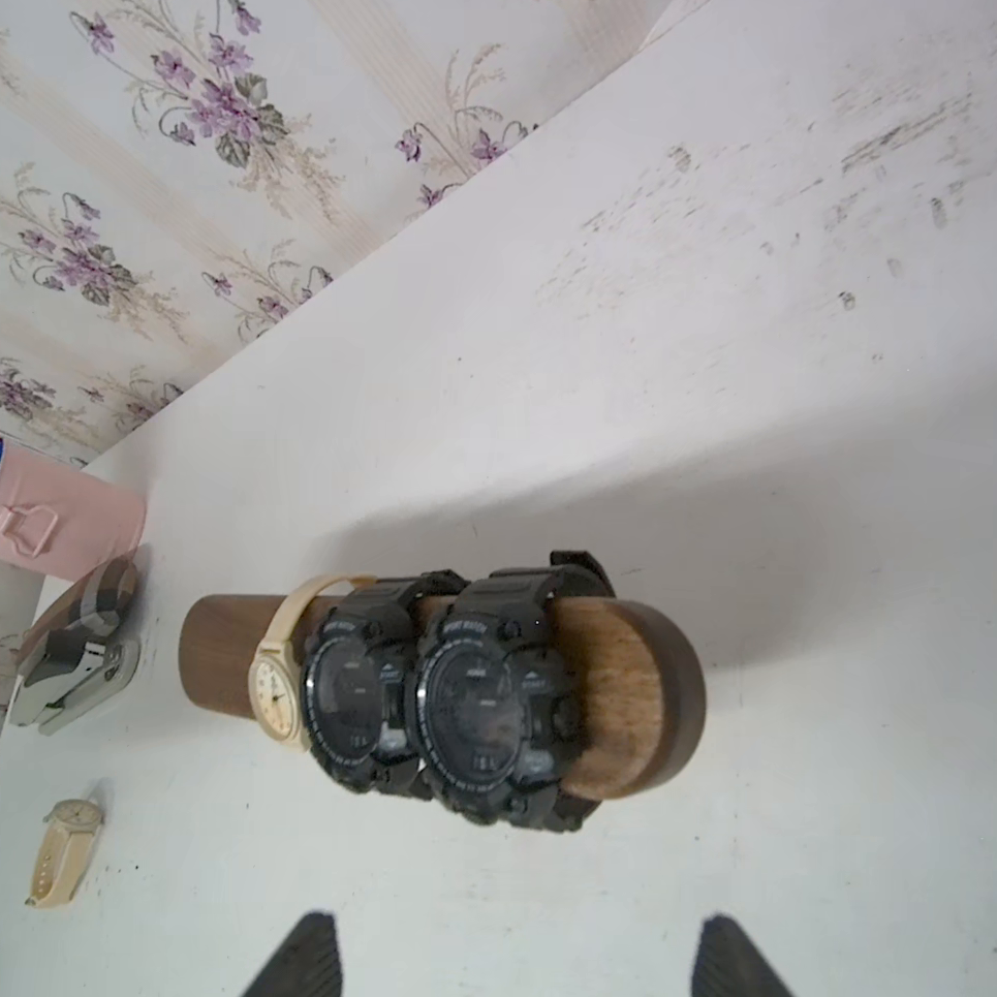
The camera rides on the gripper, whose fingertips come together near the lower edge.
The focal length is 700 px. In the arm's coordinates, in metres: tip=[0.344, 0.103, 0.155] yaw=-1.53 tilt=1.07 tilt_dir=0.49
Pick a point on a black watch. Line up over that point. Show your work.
Black watch: pixel (500, 724)
Going straight down, the gripper lands at: (829, 937)
Gap right in the picture ≈ -0.047 m
Gap up in the picture ≈ 0.046 m
Picture right, in the arm's axes = (cos(yaw), sin(yaw)) = (cos(-1.53), sin(-1.53)) = (0.041, -0.999)
Picture up, in the arm's axes = (-sin(yaw), cos(yaw)) = (0.999, 0.041)
Move = gap right × picture right + gap up × picture up = -0.047 × (0.041, -0.999) + 0.046 × (0.999, 0.041) = (0.044, 0.049) m
Goal = tip + move = (0.344, 0.103) + (0.044, 0.049) = (0.388, 0.152) m
Length of the move = √(0.044² + 0.049²) = 0.066 m
Lined up already (within 0.02 m)? 0.066 ≥ 0.02, so no
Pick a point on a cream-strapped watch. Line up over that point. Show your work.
Cream-strapped watch: pixel (273, 673)
Going straight down, the gripper lands at: (829, 937)
Gap right in the picture ≈ -0.157 m
Gap up in the picture ≈ 0.079 m
Picture right, in the arm's axes = (cos(yaw), sin(yaw)) = (cos(-1.53), sin(-1.53)) = (0.041, -0.999)
Picture up, in the arm's axes = (-sin(yaw), cos(yaw)) = (0.999, 0.041)
Move = gap right × picture right + gap up × picture up = -0.157 × (0.041, -0.999) + 0.079 × (0.999, 0.041) = (0.072, 0.160) m
Goal = tip + move = (0.344, 0.103) + (0.072, 0.160) = (0.416, 0.263) m
Length of the move = √(0.072² + 0.160²) = 0.175 m
Lined up already (within 0.02 m)? 0.175 ≥ 0.02, so no
